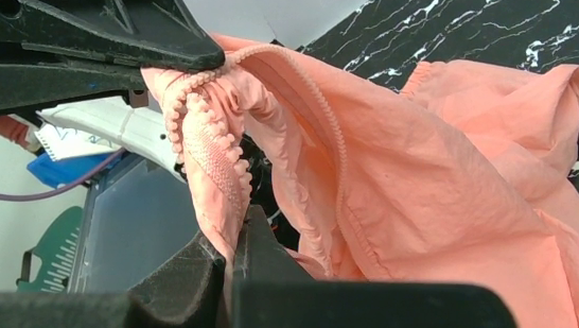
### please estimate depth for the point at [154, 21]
~6.8 in

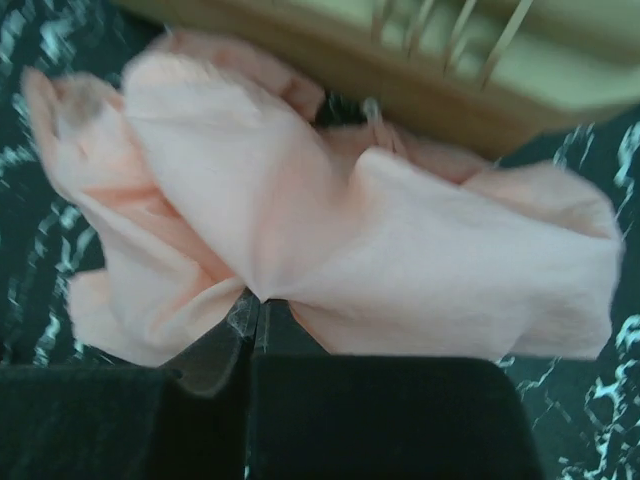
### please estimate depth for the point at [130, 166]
~11.0 in

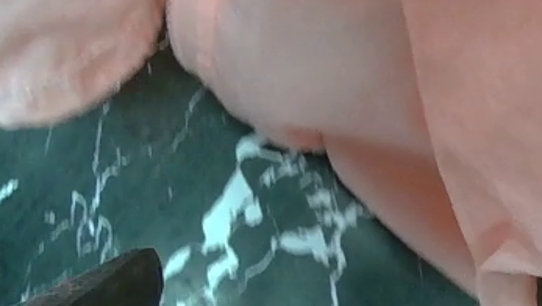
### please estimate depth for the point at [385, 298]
~9.6 in

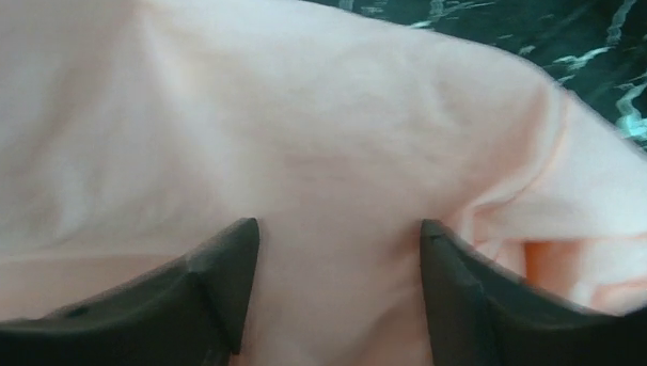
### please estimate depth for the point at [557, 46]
~8.7 in

